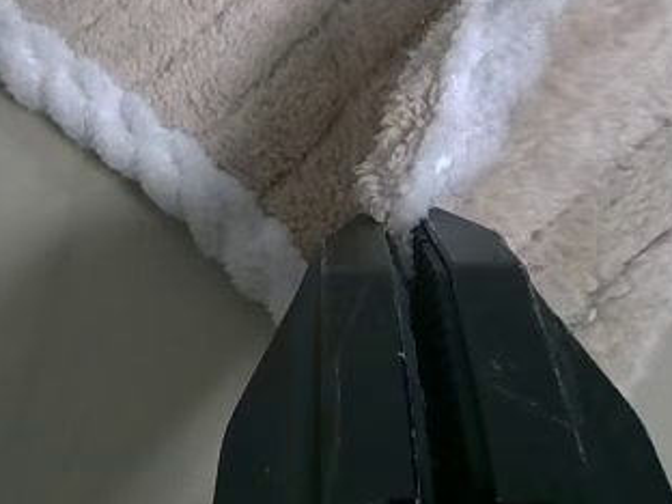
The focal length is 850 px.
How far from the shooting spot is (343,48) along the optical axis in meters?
0.125

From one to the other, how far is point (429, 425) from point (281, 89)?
6.4 cm

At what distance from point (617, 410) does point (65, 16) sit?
0.316 ft

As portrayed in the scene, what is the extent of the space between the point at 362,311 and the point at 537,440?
18 millimetres

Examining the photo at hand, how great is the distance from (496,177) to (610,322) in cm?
2.5

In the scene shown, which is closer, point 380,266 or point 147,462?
point 380,266

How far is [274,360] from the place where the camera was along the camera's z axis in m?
0.071

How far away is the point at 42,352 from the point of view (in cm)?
11.7

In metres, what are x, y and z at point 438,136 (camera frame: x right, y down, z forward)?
(0.012, -0.013, 0.096)

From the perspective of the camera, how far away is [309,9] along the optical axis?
12.6 centimetres

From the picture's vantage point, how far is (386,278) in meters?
0.078

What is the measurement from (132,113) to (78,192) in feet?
0.045

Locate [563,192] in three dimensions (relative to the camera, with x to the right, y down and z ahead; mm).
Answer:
(30, -8, 113)

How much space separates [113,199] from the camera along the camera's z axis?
0.121 metres

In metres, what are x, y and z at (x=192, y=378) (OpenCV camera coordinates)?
(-0.020, 0.017, 0.118)

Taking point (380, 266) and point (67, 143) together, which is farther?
point (67, 143)

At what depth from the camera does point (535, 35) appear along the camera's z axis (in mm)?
113

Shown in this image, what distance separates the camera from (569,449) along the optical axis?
0.063 metres

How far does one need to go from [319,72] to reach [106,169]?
0.034 metres

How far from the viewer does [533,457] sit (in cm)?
6.2
